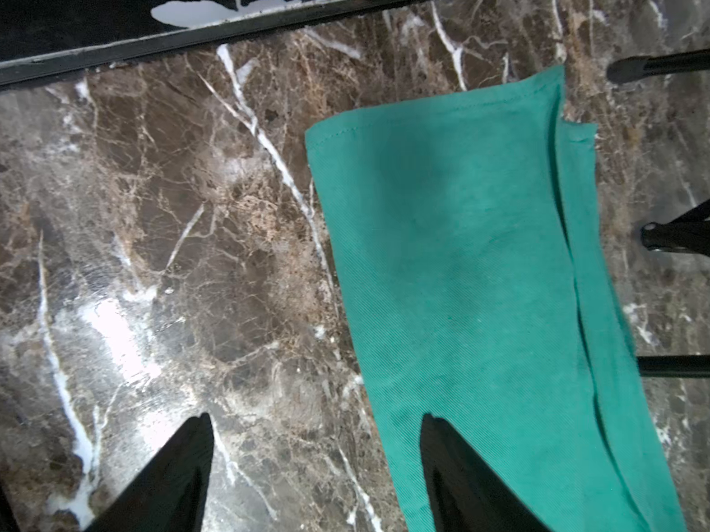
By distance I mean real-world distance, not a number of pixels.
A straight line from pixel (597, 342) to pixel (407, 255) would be 7 inches long.
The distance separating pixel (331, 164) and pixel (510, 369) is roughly 8 inches.
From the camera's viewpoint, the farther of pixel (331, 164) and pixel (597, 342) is pixel (597, 342).
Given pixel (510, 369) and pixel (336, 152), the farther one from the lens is pixel (510, 369).
